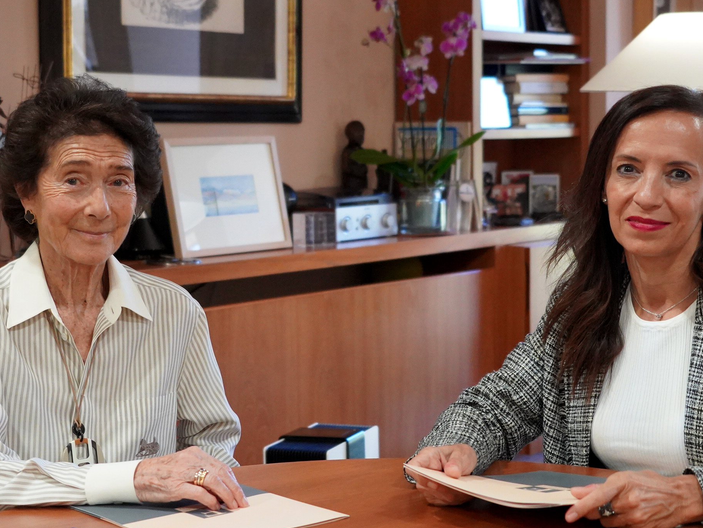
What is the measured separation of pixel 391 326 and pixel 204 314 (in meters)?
1.47

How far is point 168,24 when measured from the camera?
3246 mm

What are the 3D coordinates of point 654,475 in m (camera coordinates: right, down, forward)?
(0.39, 0.27, 1.34)

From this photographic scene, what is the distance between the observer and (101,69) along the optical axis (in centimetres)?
309

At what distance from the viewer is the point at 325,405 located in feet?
10.4

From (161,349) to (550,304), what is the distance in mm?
665

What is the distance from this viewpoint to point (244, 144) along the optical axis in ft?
10.6

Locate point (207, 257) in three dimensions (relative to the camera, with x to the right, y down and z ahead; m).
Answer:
(-0.41, -0.02, 3.01)

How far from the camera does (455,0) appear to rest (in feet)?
12.4

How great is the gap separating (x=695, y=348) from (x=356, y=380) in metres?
1.77

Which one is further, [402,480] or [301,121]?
[301,121]

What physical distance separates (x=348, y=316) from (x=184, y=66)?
36.5 inches

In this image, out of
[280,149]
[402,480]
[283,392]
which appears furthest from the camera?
[280,149]

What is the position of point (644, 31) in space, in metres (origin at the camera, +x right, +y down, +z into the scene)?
(0.92, -0.72, 3.29)

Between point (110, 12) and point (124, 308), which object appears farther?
point (110, 12)

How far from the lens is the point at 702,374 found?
5.05ft

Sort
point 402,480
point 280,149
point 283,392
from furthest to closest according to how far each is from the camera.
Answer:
point 280,149, point 283,392, point 402,480

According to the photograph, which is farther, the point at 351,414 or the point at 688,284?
the point at 351,414

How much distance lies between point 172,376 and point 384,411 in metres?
1.60

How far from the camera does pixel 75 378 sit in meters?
1.73

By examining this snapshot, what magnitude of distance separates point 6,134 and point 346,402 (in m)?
1.64

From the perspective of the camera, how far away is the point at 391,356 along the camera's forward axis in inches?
132

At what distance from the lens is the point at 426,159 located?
12.0ft
